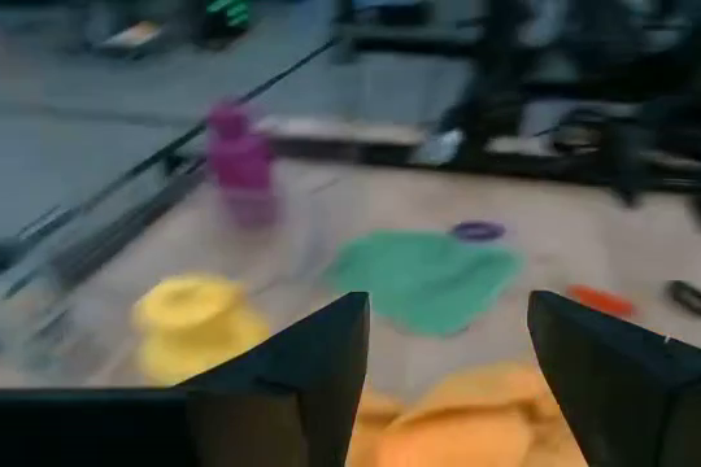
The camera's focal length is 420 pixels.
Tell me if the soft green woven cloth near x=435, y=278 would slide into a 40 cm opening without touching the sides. yes
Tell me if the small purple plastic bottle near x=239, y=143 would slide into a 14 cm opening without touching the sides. yes
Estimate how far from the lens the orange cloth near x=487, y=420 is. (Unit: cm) 33.5 cm
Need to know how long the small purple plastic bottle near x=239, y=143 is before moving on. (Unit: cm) 15.2 cm
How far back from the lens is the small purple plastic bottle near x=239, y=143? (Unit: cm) 49.7 cm
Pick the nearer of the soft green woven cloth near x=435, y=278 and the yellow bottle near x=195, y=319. the yellow bottle
